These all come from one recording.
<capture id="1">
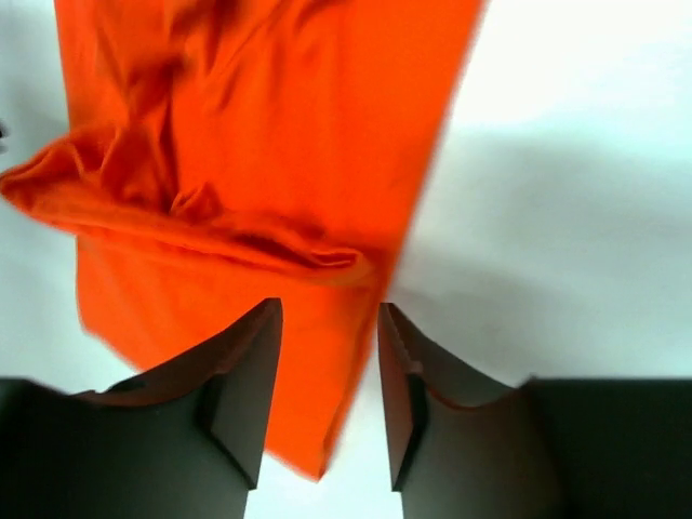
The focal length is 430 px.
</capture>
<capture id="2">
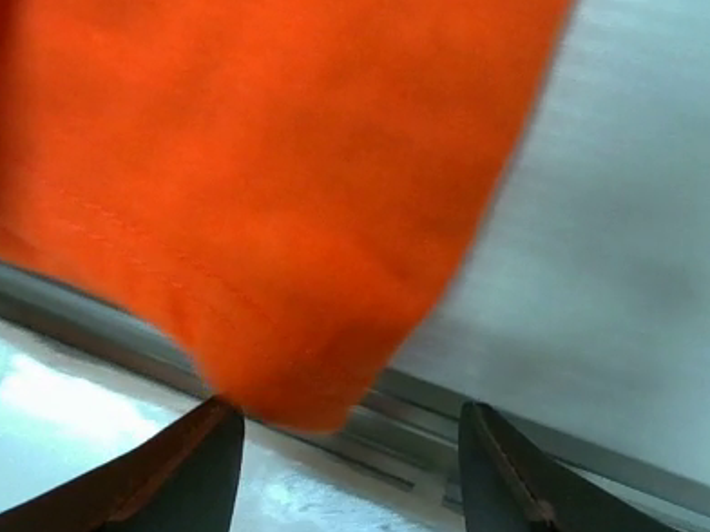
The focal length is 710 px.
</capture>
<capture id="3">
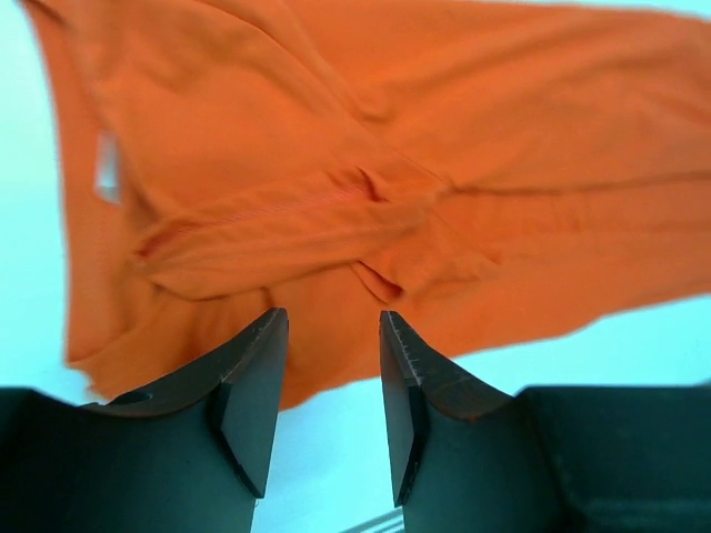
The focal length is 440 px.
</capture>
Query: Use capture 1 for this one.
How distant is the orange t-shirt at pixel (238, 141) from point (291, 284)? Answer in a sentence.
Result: Taking depth into account, point (291, 284) and the orange t-shirt at pixel (238, 141) are 8.0 cm apart.
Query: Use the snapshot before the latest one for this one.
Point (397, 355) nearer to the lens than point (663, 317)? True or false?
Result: false
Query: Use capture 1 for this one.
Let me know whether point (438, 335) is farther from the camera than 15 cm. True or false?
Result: true
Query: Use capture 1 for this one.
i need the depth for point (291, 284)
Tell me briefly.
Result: The distance between the lens and point (291, 284) is 22.7 cm.
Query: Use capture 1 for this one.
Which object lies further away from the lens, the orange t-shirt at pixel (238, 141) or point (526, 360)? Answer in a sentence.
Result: Depth comparison of the orange t-shirt at pixel (238, 141) and point (526, 360): the farther is the orange t-shirt at pixel (238, 141).
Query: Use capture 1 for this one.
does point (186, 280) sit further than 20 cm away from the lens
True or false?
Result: true
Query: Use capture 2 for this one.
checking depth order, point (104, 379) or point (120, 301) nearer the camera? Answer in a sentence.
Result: Between point (120, 301) and point (104, 379), the nearer to the camera turns out to be point (120, 301).
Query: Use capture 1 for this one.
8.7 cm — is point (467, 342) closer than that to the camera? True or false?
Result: false
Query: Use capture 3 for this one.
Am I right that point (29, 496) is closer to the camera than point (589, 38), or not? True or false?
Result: true
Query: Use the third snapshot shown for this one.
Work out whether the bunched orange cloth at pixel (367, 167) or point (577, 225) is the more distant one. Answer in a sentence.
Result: Of the bunched orange cloth at pixel (367, 167) and point (577, 225), the more distant from the viewpoint is point (577, 225).
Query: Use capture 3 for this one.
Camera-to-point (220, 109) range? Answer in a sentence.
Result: From where the picture was taken, point (220, 109) is about 22.9 cm away.
